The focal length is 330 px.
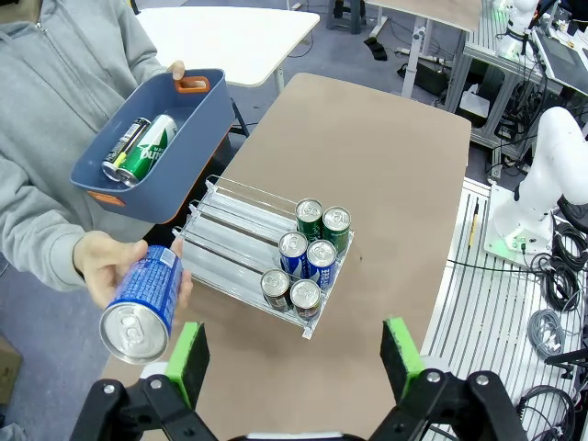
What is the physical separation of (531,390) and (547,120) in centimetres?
67.3

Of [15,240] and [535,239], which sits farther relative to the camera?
[535,239]

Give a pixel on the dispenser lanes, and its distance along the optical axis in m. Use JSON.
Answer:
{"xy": [231, 243], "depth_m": 0.739}

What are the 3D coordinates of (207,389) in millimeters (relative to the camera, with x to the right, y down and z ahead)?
(-176, 332, 587)

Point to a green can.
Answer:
(152, 156)

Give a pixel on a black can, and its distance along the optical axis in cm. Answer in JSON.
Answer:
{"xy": [124, 148], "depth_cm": 50.8}

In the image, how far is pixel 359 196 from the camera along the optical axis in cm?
78.5

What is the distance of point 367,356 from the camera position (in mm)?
605

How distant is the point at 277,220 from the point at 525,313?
0.724 m

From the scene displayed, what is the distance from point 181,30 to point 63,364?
1.865 m

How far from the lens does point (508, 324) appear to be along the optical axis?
0.724m

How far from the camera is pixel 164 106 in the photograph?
633 millimetres

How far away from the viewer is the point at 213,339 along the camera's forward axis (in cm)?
63.7

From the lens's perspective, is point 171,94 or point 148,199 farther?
point 171,94

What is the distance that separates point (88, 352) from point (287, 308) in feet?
4.877

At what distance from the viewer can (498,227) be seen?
83.2 centimetres

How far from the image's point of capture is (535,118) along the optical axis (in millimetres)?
1559

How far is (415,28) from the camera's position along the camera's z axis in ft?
4.763

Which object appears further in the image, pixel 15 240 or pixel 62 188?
pixel 62 188

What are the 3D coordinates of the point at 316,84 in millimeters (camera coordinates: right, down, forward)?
(68, -443, 1003)
